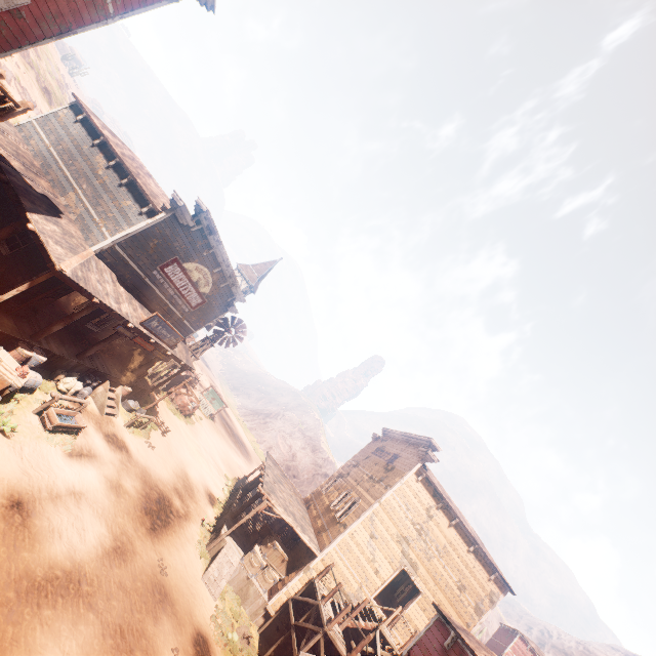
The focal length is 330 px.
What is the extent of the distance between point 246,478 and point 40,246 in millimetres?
24971

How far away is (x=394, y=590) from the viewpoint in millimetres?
22766

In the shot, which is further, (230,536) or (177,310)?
(177,310)

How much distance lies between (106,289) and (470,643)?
673 inches

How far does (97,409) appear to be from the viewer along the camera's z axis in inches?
593

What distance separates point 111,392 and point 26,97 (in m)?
42.1

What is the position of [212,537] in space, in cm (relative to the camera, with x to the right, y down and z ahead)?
(-590, 1072, 1678)

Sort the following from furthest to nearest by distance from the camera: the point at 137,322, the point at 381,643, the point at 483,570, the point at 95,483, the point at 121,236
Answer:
the point at 483,570, the point at 381,643, the point at 137,322, the point at 121,236, the point at 95,483

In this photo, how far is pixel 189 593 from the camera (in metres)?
12.4

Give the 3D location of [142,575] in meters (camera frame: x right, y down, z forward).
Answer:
(-6.08, 8.14, 10.78)

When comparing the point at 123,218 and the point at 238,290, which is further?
the point at 238,290

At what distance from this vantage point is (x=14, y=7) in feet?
25.5

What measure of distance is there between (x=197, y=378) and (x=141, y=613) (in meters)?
28.2

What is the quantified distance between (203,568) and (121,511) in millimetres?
5261

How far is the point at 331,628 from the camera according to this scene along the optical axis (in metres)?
12.7

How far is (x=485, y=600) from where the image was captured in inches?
687

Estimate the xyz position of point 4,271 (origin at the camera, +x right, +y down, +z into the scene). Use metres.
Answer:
(-11.78, -2.07, 11.95)

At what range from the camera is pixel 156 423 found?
67.8 ft

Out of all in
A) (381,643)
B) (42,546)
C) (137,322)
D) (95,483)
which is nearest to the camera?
(42,546)

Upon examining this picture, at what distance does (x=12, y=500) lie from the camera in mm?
8250

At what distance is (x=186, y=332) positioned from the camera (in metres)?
21.3

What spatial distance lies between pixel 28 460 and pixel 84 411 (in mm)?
4766

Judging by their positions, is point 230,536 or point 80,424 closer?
point 80,424
